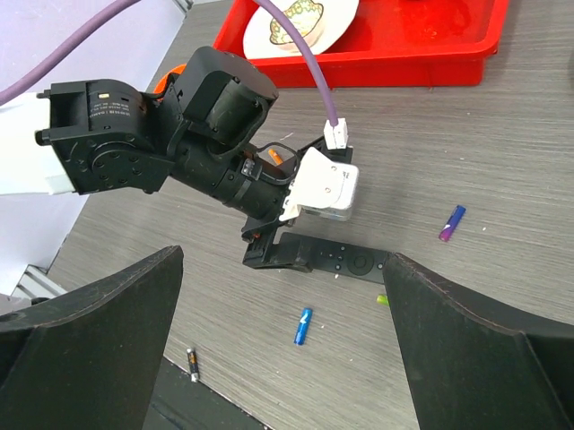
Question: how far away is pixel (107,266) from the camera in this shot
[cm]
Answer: About 62.4 centimetres.

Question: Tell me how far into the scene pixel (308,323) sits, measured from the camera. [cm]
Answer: About 42.2 centimetres.

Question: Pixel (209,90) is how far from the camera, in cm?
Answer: About 25.5 centimetres.

